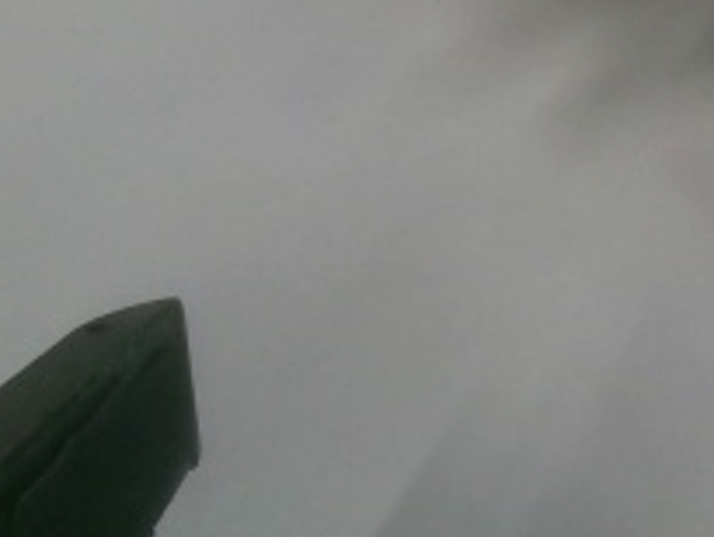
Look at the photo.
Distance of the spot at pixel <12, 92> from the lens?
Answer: 249 millimeters
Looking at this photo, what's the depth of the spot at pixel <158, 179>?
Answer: 213 millimeters
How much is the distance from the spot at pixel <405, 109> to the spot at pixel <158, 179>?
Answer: 70 millimeters
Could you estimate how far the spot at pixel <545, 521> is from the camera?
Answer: 136 millimeters
